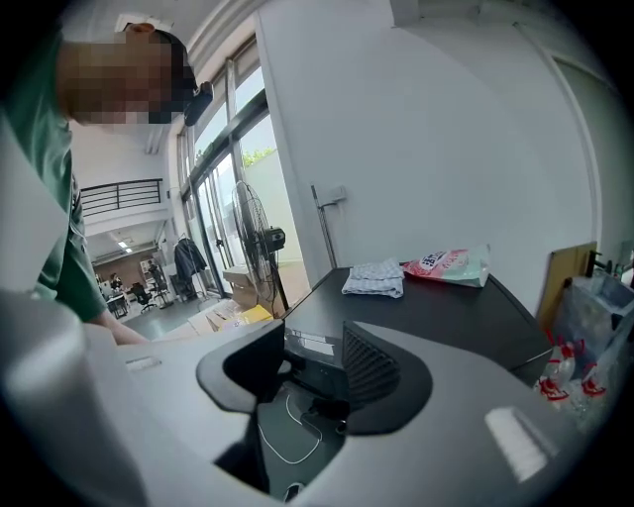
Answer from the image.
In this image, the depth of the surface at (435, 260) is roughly 0.382 m.
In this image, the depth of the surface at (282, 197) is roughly 1.457 m.
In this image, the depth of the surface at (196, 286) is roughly 3.016 m.
